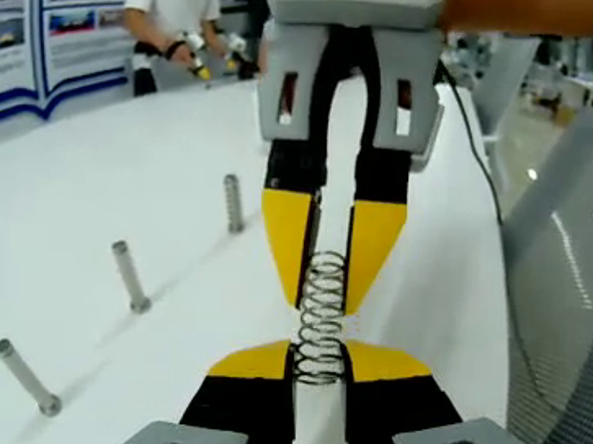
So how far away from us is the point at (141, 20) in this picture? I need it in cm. 99.3 cm.
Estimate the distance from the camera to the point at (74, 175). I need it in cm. 48.3 cm.
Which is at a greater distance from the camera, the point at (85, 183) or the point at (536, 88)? The point at (536, 88).
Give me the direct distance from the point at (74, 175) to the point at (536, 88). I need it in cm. 572.4 cm.
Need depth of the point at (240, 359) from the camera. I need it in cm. 9.5 cm.
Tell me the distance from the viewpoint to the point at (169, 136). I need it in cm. 66.0 cm.
